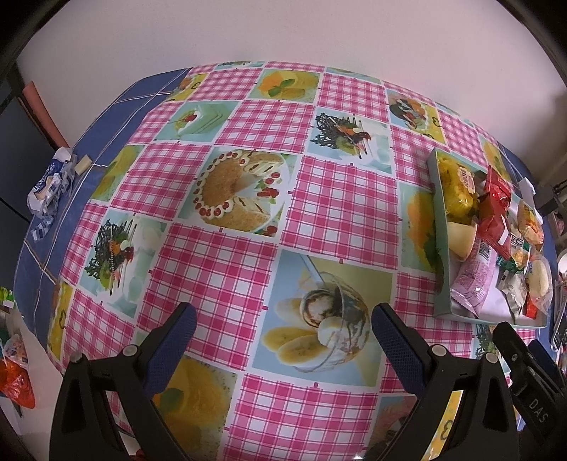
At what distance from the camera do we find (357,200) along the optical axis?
0.23m

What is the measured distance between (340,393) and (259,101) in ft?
1.35

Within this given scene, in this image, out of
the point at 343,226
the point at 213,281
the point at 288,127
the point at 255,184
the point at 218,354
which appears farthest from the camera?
the point at 288,127

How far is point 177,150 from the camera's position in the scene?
26.9 cm

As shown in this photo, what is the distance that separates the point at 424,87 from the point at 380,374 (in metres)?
0.54

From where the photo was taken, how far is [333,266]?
204 mm

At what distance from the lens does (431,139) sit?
0.925 ft

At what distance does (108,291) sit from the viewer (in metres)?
0.19

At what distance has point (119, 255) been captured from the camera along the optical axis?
208mm

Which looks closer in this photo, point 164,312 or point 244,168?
point 164,312

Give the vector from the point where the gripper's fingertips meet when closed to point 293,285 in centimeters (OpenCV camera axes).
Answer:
(1.0, 0.5, 6.6)

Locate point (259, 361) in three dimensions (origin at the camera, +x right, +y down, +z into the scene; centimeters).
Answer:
(-2.0, 10.3, 16.9)

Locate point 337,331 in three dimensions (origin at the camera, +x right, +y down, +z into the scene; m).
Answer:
(0.050, 0.079, 0.180)

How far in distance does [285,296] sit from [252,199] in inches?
4.32

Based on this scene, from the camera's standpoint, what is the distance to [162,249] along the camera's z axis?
212mm

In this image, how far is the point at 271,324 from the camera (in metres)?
0.18

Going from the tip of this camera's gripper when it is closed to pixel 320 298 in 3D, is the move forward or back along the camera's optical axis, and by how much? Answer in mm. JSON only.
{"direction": "forward", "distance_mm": 61}

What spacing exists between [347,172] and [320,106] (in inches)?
5.73

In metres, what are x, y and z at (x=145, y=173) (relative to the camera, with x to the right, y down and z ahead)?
(-0.194, -0.099, 0.255)

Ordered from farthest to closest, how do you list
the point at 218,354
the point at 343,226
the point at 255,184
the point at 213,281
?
1. the point at 255,184
2. the point at 343,226
3. the point at 213,281
4. the point at 218,354

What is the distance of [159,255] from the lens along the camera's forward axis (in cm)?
20.9

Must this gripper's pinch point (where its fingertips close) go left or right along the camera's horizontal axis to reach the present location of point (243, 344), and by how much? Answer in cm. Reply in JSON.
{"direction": "left", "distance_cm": 3.4}

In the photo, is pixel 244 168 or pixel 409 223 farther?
pixel 244 168

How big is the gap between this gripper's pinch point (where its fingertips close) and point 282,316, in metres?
0.06

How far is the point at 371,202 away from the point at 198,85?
422 mm

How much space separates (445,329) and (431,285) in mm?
54

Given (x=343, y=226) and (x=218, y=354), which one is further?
(x=343, y=226)
